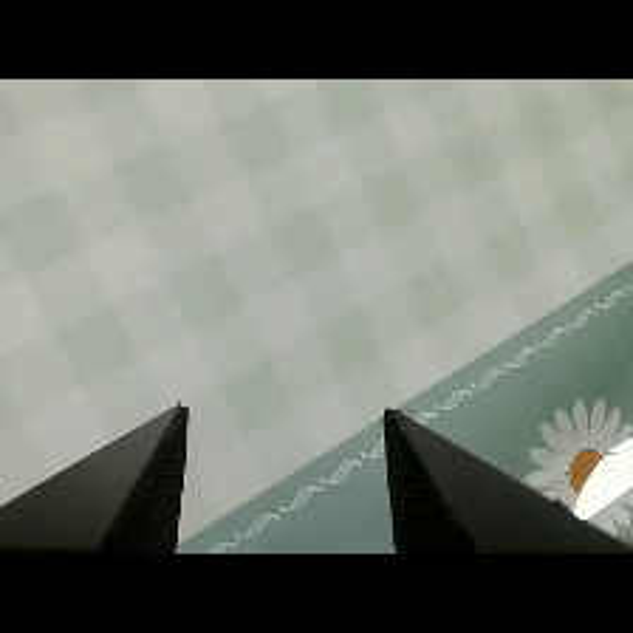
Let me know the depth of the spot at (91, 394). -> About 42.1 cm from the camera.
Quick one: depth of the spot at (74, 284)? -> About 42.0 cm from the camera.
Work out how far the spot at (86, 436) is from the camera's viewpoint. -> Roughly 41.9 cm.
What is the distance between the spot at (546, 391) and the spot at (74, 284), measured point to point? -> I'd say 36.4 cm.
Length of the straight line joining the spot at (261, 156) and the spot at (91, 394)? -> roughly 19.4 cm
Compute the depth of the spot at (493, 173) in camera coordinates. -> Depth: 52.8 cm.
am i right that the spot at (546, 391) is further from camera than the spot at (43, 411)
Return a boolean. -> true
